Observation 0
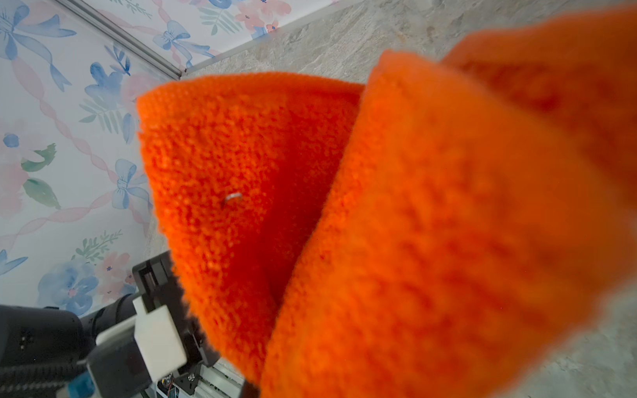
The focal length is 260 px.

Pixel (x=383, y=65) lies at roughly 7.1 centimeters from the camera.
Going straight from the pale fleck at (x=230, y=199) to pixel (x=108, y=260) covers 89.4 centimeters.
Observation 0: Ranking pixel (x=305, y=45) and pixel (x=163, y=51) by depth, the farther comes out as pixel (x=163, y=51).
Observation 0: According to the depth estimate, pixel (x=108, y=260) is 70.5 centimeters from the camera.
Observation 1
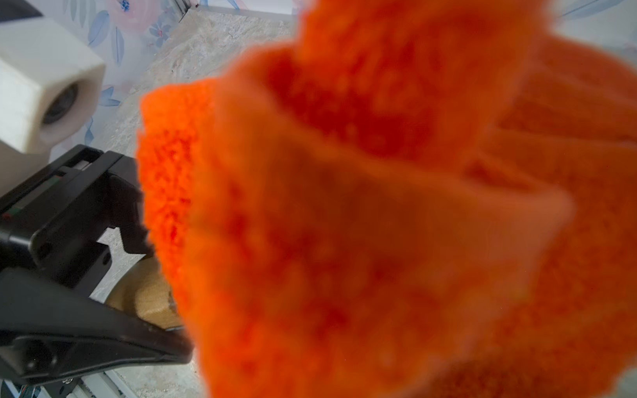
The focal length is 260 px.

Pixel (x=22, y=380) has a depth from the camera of 9.5 centimeters.
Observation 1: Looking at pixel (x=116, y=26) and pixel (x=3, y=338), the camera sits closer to pixel (x=3, y=338).
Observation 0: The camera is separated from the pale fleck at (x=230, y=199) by 6.5 centimeters.
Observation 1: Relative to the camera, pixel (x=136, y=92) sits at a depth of 61.0 centimeters.
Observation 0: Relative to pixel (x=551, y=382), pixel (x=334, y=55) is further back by 23.4 centimeters.
